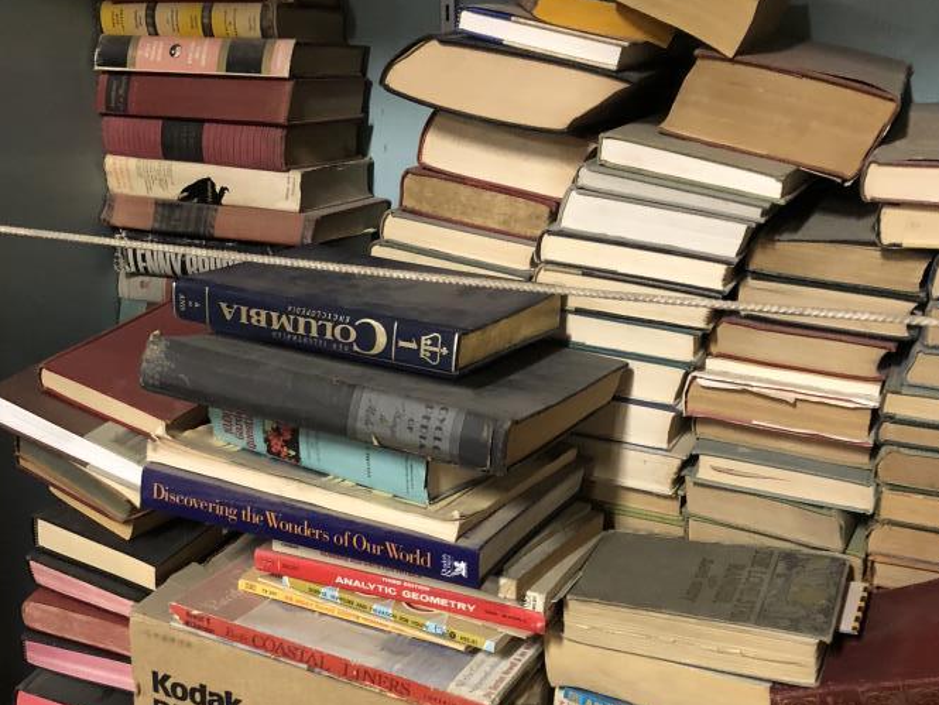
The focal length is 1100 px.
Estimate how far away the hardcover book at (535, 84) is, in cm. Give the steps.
Edges: (386, 64), (639, 109)
Actual span ≈ 22.9 cm
Span in the image = √((639 − 386)² + (109 − 64)²) = 257 px
Depth = focal length × actual span / span in the image = 1100 × 22.9 / 257 = 98.0 cm
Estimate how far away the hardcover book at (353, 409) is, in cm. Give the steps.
Edges: (140, 379), (617, 394)
Actual span ≈ 37.6 cm
Span in the image = √((617 − 140)² + (394 − 379)²) = 477 px
Depth = focal length × actual span / span in the image = 1100 × 37.6 / 477 = 86.7 cm
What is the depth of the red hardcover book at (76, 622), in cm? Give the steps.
Edges: (22, 605), (130, 641)
Actual span ≈ 11.4 cm
Span in the image = √((130 − 22)² + (641 − 605)²) = 114 px
Depth = focal length × actual span / span in the image = 1100 × 11.4 / 114 = 110.0 cm
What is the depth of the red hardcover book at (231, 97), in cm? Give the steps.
Edges: (96, 97), (368, 102)
Actual span ≈ 28.9 cm
Span in the image = √((368 − 96)² + (102 − 97)²) = 272 px
Depth = focal length × actual span / span in the image = 1100 × 28.9 / 272 = 116.9 cm
